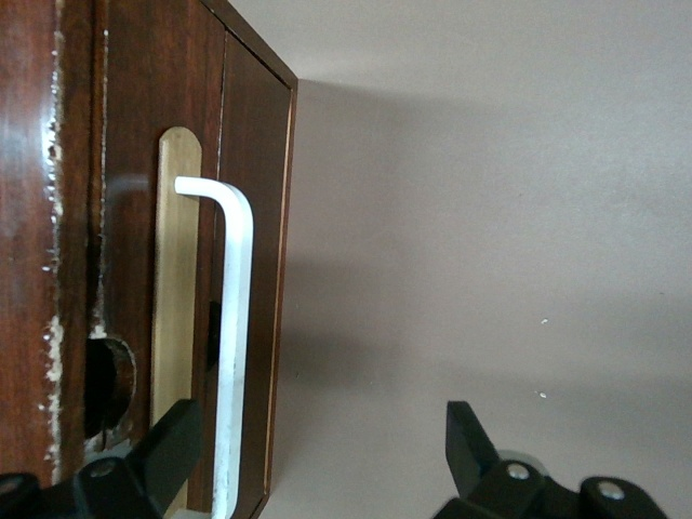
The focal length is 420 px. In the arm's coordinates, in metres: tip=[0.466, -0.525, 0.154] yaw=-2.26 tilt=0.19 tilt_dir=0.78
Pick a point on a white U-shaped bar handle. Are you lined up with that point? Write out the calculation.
White U-shaped bar handle: pixel (234, 204)
Spot straight below the gripper: (376, 329)
Offset right in the image ~ -0.039 m
Offset up in the image ~ 0.087 m
Image right, in the arm's axes = (cos(yaw), sin(yaw)) = (cos(-2.26), sin(-2.26)) = (-0.636, -0.772)
Image up, in the arm's axes = (-sin(yaw), cos(yaw)) = (0.772, -0.636)
Move = offset right * image right + offset up * image up = -0.039 * (-0.636, -0.772) + 0.087 * (0.772, -0.636) = (0.092, -0.025) m
Goal = tip + move = (0.466, -0.525) + (0.092, -0.025) = (0.558, -0.550) m
Length of the move = sqrt(0.092**2 + (-0.025)**2) = 0.095 m
Lined up (within 0.02 m)? 0.095 >= 0.02, so no
